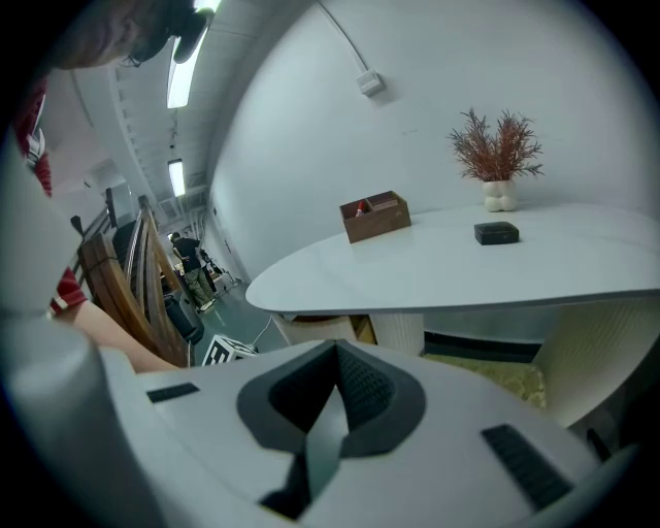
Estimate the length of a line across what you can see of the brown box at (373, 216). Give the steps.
Physical size ≈ 19.8 cm
Opposite edges: (343, 225), (408, 206)
Size in pixels = √((408 - 343)² + (225 - 206)²) = 68 px
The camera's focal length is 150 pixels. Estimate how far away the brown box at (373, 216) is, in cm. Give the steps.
Distance = focal length · physical size / size in pixels = 150 · 19.8 / 68 = 43.7 cm
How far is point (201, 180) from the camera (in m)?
2.43
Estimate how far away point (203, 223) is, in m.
3.89
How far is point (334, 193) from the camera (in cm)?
81.1
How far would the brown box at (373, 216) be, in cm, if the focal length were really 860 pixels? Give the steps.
Distance = focal length · physical size / size in pixels = 860 · 19.8 / 68 = 250.4 cm
